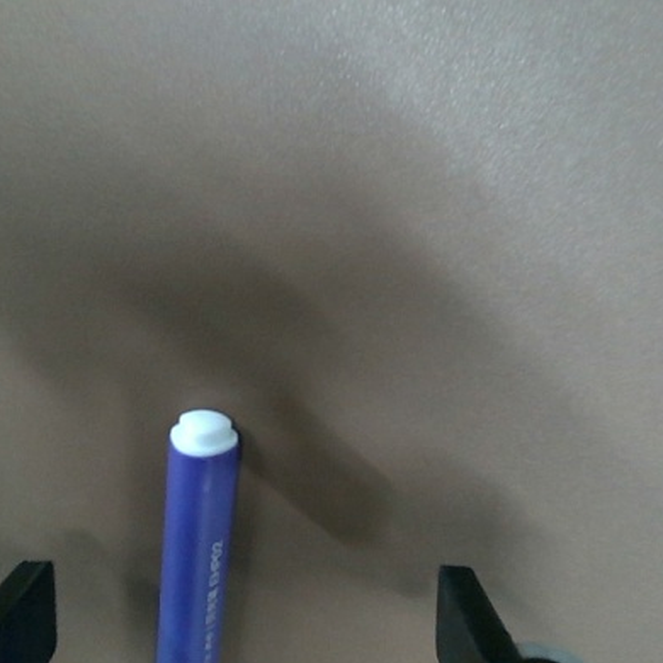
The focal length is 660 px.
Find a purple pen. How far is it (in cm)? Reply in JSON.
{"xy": [203, 461], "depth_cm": 14.2}
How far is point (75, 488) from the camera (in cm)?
15.8
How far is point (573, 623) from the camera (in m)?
0.163
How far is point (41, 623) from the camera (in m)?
0.142
